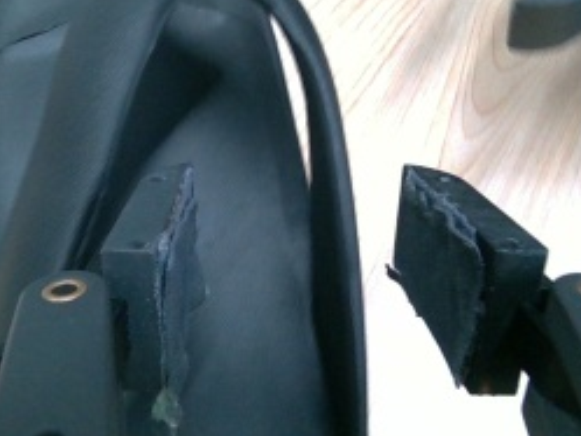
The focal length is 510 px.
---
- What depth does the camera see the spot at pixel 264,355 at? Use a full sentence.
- The camera is separated from the spot at pixel 264,355 by 0.153 m.
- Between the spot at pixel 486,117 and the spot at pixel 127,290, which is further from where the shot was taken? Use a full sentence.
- In terms of distance to the camera, between the spot at pixel 127,290 and the spot at pixel 486,117 the larger belongs to the spot at pixel 486,117.
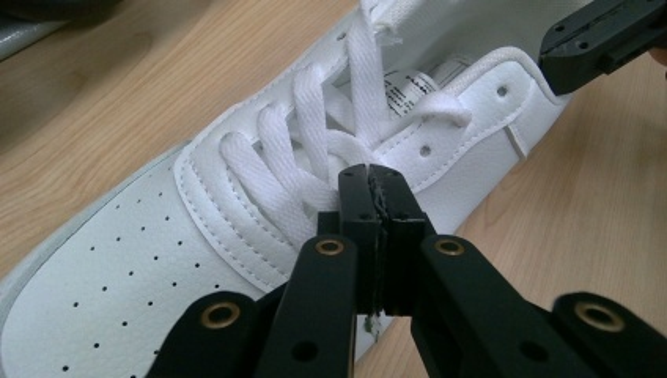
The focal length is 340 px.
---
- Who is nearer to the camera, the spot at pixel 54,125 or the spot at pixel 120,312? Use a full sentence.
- For the spot at pixel 54,125 versus the spot at pixel 120,312, closer to the camera is the spot at pixel 120,312.
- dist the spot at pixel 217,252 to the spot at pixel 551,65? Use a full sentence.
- The estimated distance from the spot at pixel 551,65 to the spot at pixel 217,252 is 0.138 m.
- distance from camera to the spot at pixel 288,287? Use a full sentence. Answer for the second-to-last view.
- Measured from the camera, the spot at pixel 288,287 is 0.163 m away.
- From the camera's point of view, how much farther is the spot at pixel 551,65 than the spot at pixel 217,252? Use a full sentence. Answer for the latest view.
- Taking the spot at pixel 217,252 as the reference, the spot at pixel 551,65 is farther away by 0.028 m.
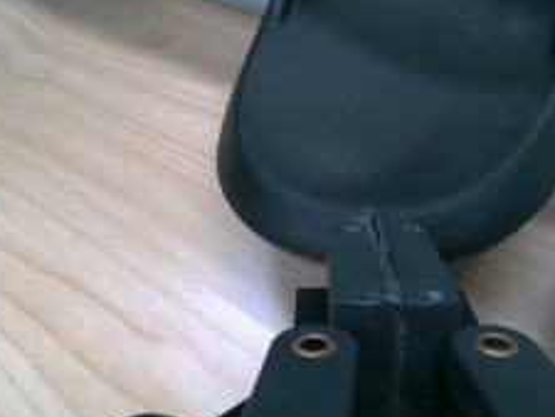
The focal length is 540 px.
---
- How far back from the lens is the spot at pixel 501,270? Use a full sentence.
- The spot at pixel 501,270 appears at a camera distance of 0.141 m.
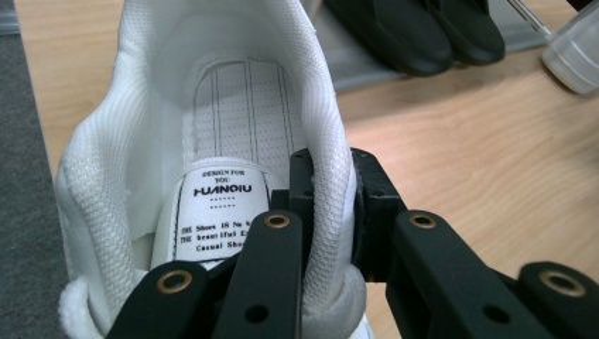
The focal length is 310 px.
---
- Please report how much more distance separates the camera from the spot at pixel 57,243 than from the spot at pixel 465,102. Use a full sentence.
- The range offset of the spot at pixel 57,243 beyond the spot at pixel 465,102 is 0.409 m.
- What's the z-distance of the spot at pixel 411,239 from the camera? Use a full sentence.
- The camera is separated from the spot at pixel 411,239 by 0.067 m.
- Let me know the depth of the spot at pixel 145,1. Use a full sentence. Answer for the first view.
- From where the picture was taken, the spot at pixel 145,1 is about 0.109 m away.
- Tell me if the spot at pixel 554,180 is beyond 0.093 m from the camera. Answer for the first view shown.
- yes
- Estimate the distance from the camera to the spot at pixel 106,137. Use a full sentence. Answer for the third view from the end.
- From the lens, the spot at pixel 106,137 is about 0.163 m away.
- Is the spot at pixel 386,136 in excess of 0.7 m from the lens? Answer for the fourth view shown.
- no
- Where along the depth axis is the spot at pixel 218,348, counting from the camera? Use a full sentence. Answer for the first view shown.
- The picture puts the spot at pixel 218,348 at a depth of 0.148 m.
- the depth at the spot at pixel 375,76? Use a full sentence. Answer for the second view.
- The spot at pixel 375,76 appears at a camera distance of 0.123 m.
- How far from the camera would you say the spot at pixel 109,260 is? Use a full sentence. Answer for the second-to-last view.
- The spot at pixel 109,260 appears at a camera distance of 0.172 m.
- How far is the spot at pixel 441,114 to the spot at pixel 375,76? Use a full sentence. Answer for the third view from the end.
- The distance of the spot at pixel 441,114 from the spot at pixel 375,76 is about 0.027 m.
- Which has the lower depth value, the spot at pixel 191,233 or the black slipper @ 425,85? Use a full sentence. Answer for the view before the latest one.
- Between the spot at pixel 191,233 and the black slipper @ 425,85, the one more in the foreground is the black slipper @ 425,85.
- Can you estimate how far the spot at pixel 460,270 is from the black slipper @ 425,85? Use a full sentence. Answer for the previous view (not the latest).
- From the black slipper @ 425,85 to the spot at pixel 460,270 it is 0.055 m.
